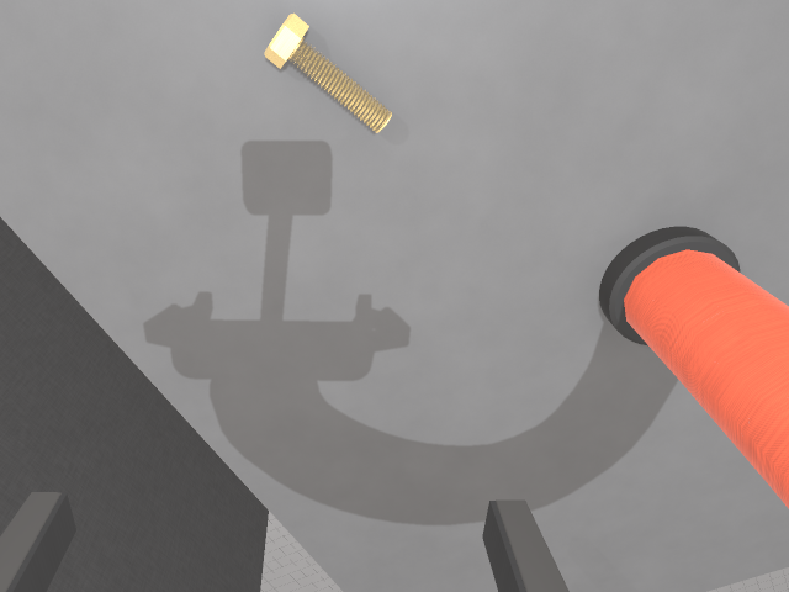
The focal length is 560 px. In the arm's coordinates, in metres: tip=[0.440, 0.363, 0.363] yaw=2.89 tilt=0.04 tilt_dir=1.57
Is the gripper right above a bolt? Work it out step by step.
Bolt: pixel (324, 73)
Spot straight below the gripper: (307, 173)
Error right in the picture ≈ 0.010 m
Error up in the picture ≈ 0.065 m
Picture right, in the arm's axes = (cos(yaw), sin(yaw)) = (cos(2.89), sin(2.89)) = (-0.969, 0.249)
Picture up, in the arm's axes = (-sin(yaw), cos(yaw)) = (-0.249, -0.969)
Move = error right × picture right + error up × picture up = 0.010 × (-0.969, 0.249) + 0.065 × (-0.249, -0.969) = (-0.026, -0.060) m
Goal = tip + move = (0.440, 0.363) + (-0.026, -0.060) = (0.414, 0.303) m
Distance to move = √((-0.026)² + (-0.060)²) = 0.065 m
Lined up (within 0.02 m)? 0.065 ≥ 0.02, so no
